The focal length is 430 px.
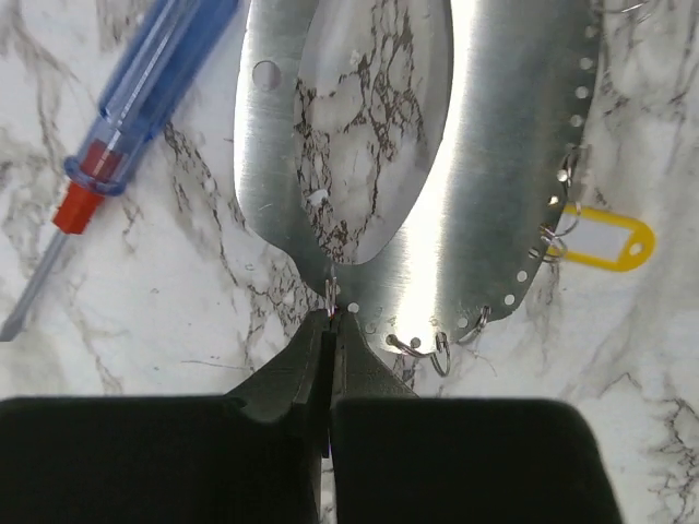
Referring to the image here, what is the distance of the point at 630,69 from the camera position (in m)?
0.152

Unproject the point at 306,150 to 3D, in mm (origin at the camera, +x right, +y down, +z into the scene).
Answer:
(-19, -48, 174)

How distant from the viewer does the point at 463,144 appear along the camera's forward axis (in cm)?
15.6

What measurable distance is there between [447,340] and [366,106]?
0.316ft

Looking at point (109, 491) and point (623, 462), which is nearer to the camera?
point (109, 491)

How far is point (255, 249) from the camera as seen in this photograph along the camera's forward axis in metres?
0.191

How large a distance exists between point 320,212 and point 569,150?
99mm

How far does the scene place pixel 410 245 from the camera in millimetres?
164

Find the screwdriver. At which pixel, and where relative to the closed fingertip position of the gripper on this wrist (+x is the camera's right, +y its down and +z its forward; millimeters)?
(132, 121), offset (-78, -75, 13)

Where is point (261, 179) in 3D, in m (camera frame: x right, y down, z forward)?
(-0.036, -0.034, 0.166)

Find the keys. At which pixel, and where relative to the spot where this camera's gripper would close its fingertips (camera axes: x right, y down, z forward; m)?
(600, 241), offset (0.107, -0.029, 0.024)

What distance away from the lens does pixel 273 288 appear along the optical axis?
0.645ft

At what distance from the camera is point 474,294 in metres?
0.166

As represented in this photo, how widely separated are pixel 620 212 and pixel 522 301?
0.171 feet

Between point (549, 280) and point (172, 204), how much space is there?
0.167 metres

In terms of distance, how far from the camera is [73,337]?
219 millimetres

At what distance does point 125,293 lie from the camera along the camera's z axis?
0.206 metres

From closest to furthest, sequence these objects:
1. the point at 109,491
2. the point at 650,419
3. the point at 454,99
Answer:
the point at 109,491, the point at 454,99, the point at 650,419

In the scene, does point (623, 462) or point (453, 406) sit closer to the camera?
point (453, 406)
